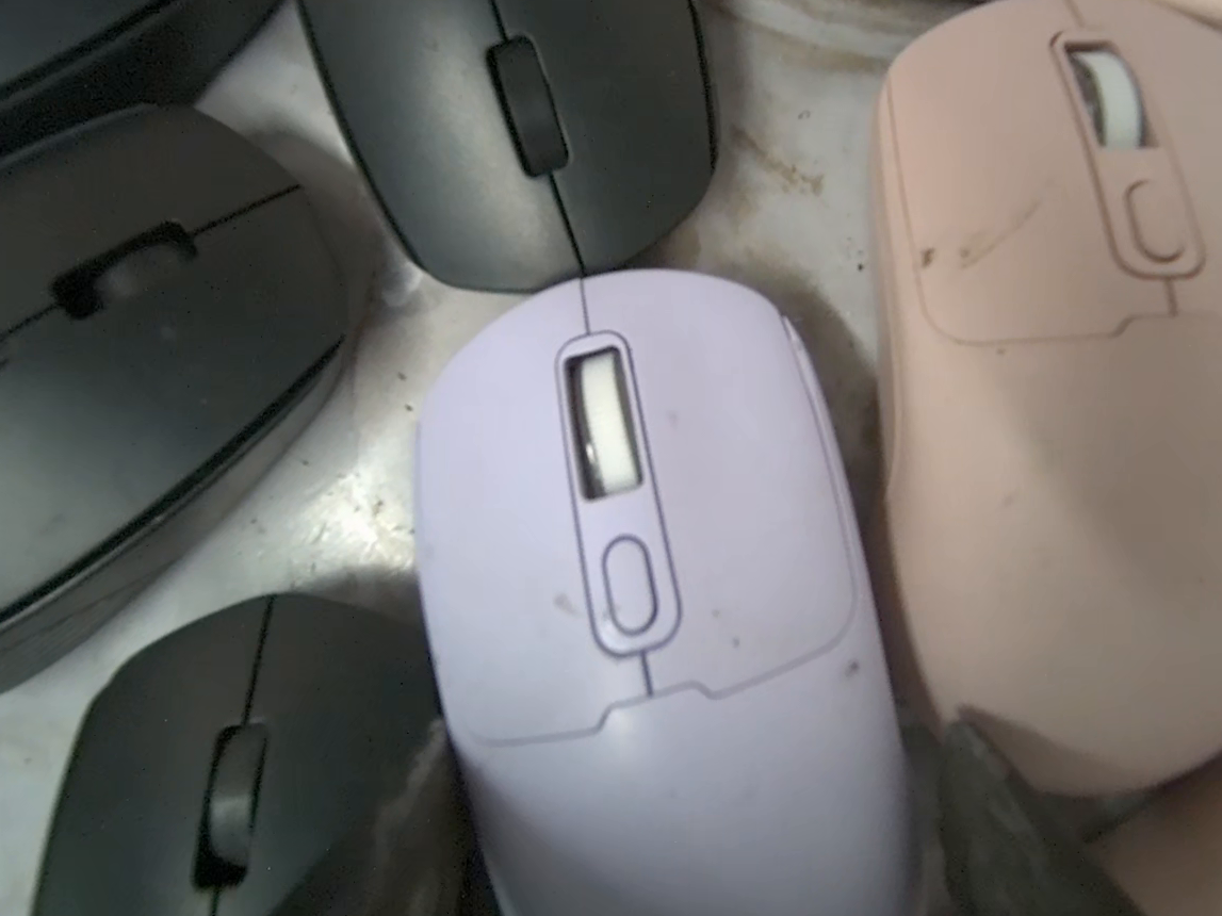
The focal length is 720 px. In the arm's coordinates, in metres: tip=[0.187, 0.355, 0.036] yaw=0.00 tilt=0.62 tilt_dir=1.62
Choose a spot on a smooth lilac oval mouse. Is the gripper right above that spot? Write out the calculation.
Smooth lilac oval mouse: at (640, 560)
Spot straight below the gripper: (712, 768)
Error right in the picture ~ -0.008 m
Error up in the picture ~ 0.027 m
Picture right, in the arm's axes = (cos(yaw), sin(yaw)) = (cos(0.00), sin(0.00)) = (1.000, 0.000)
Picture up, in the arm's axes = (-sin(yaw), cos(yaw)) = (0.000, 1.000)
Move = error right * picture right + error up * picture up = -0.008 * (1.000, 0.000) + 0.027 * (0.000, 1.000) = (-0.008, 0.027) m
Target = tip + move = (0.187, 0.355) + (-0.008, 0.027) = (0.179, 0.382) m
Length of the move = sqrt((-0.008)**2 + 0.027**2) = 0.028 m
Lined up (within 0.02 m)? 0.028 >= 0.02, so no
